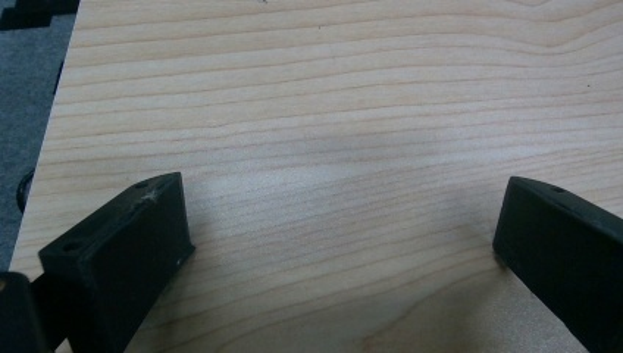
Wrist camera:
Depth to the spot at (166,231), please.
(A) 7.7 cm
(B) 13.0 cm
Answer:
A
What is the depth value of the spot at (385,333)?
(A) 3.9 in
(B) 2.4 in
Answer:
A
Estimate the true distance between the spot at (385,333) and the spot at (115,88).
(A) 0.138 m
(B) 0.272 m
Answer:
A
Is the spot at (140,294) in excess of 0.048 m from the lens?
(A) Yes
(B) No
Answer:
A
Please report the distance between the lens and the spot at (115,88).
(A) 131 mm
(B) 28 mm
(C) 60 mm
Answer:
A
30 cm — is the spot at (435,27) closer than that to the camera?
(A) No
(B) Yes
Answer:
B
